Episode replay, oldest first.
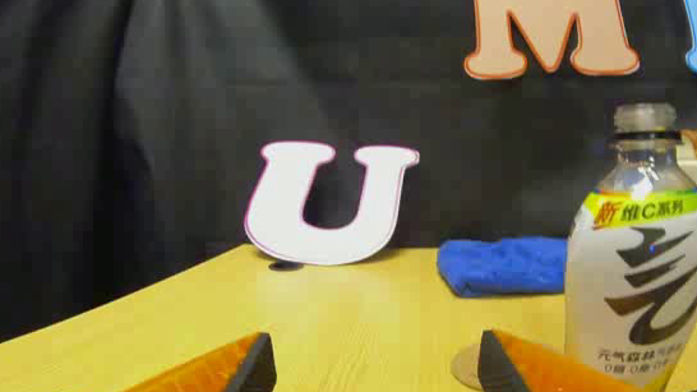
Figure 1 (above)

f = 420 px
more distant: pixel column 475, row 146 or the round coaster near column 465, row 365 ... pixel column 475, row 146
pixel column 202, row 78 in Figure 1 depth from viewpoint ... 75.8 centimetres
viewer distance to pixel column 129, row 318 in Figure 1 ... 38.7 centimetres
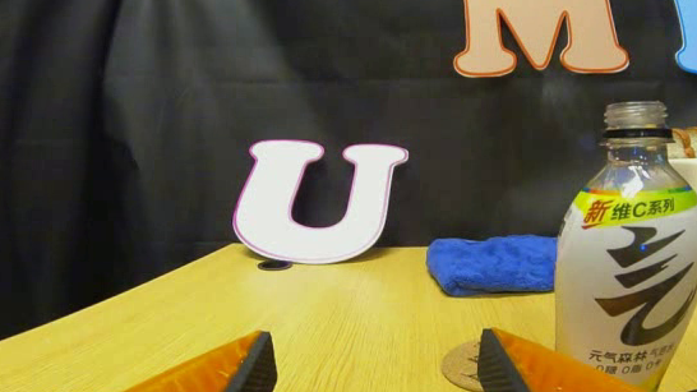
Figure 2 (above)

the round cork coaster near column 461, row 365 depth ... 28.1 centimetres
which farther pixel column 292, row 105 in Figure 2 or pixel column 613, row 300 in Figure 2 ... pixel column 292, row 105 in Figure 2
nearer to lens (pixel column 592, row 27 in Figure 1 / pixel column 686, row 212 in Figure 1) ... pixel column 686, row 212 in Figure 1
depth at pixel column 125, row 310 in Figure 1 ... 40.6 centimetres
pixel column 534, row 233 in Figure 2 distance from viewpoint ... 71.5 centimetres
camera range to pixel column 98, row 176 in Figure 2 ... 70.4 centimetres
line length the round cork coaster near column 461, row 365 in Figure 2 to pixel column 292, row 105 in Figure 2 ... 63.2 centimetres
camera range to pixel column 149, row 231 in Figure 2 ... 75.2 centimetres
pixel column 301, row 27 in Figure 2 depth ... 75.3 centimetres
